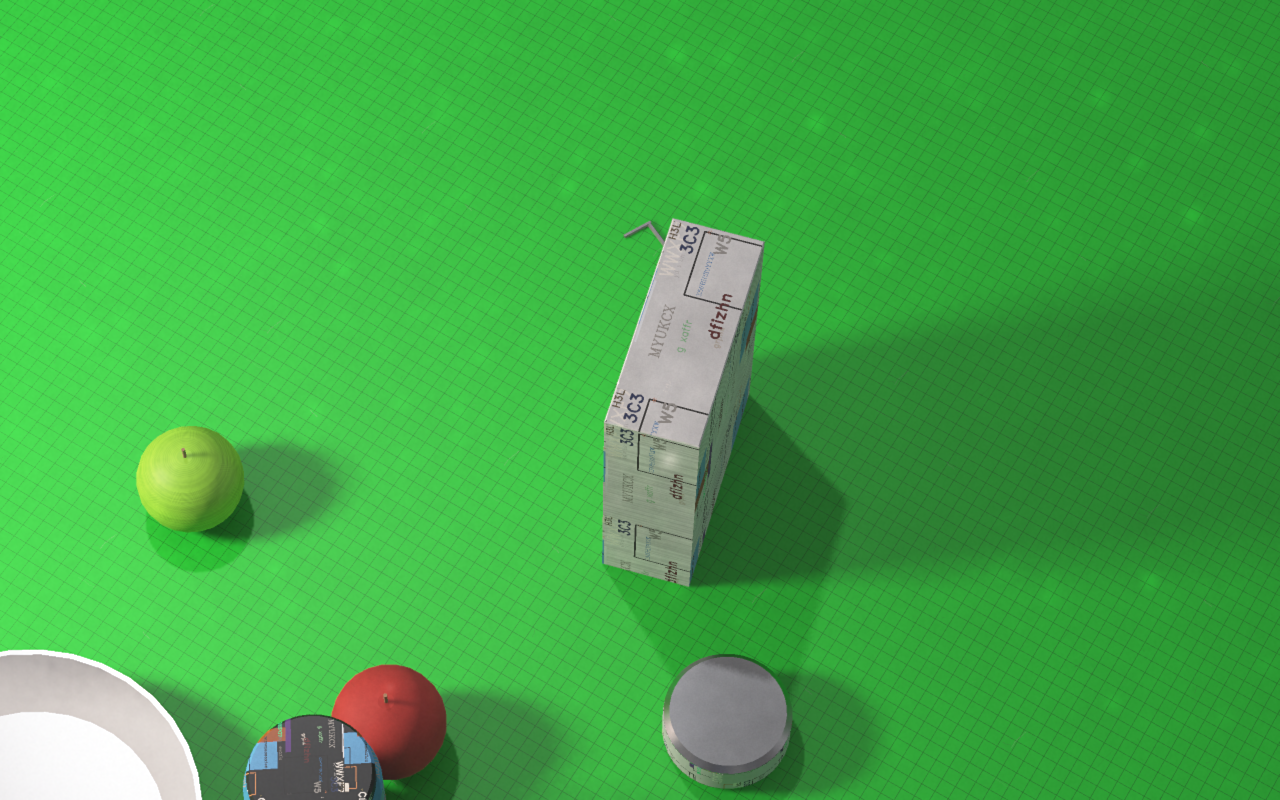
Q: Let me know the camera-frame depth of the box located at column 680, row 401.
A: It's roughly 1.90 metres from the lens.
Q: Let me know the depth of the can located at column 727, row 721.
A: It's roughly 1.98 metres from the lens.
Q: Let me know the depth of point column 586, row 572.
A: It's roughly 2.07 metres from the lens.
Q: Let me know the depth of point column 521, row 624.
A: It's roughly 2.05 metres from the lens.
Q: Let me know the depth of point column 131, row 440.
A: It's roughly 2.11 metres from the lens.
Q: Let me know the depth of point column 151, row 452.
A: It's roughly 2.04 metres from the lens.
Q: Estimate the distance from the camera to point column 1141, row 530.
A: 2.09 metres from the camera.
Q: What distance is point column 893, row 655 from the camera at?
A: I'd say 2.05 metres.
